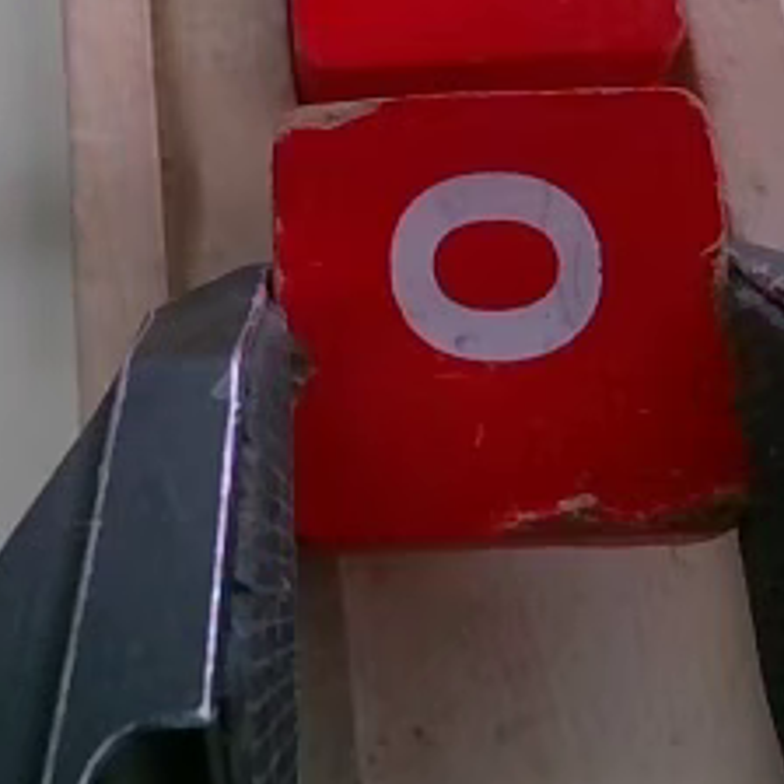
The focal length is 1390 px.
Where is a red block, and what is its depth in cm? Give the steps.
Pixel: (495, 260)
Endpoints: (488, 97), (525, 544)
Apparent size = √((525 − 488)² + (544 − 97)²) = 449 px
True size ≈ 3.1 cm
Distance from the camera = focal length × true size ÷ apparent size = 1390 × 3.1 ÷ 449 = 9.6 cm
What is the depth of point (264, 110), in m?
0.11
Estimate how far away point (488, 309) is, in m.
0.09
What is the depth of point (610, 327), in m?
0.09
